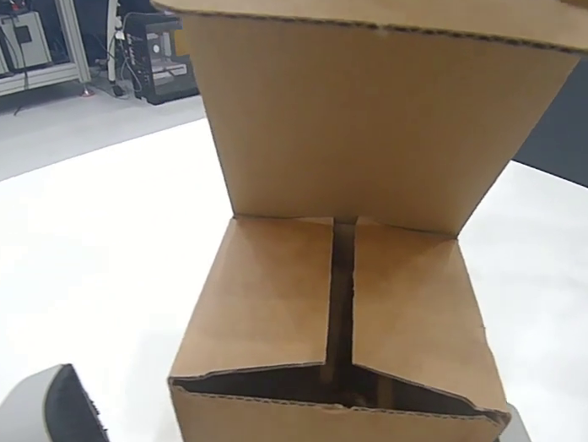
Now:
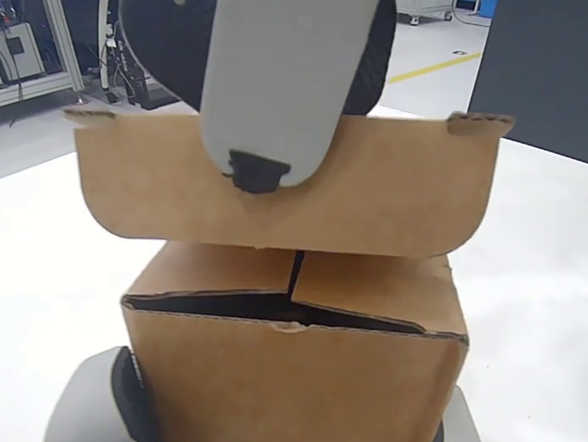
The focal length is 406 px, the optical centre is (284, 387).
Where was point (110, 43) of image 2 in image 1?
[119, 35]
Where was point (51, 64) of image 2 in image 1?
[58, 54]
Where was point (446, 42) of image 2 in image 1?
hidden
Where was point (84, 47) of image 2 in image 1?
[92, 38]
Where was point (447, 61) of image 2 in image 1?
hidden
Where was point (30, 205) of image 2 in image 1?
[37, 205]
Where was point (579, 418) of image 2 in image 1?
out of view
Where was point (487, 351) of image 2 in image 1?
hidden
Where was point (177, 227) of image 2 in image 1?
moved
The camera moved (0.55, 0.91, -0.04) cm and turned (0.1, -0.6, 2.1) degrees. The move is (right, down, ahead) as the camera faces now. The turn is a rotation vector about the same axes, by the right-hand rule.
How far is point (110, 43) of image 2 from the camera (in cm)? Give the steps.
In image 1: (119, 35)
Lens distortion: too large to triangulate
Depth ≈ 249.2 cm
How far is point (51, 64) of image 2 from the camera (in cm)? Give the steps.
In image 1: (58, 54)
Lens distortion: too large to triangulate
Depth ≈ 254.8 cm
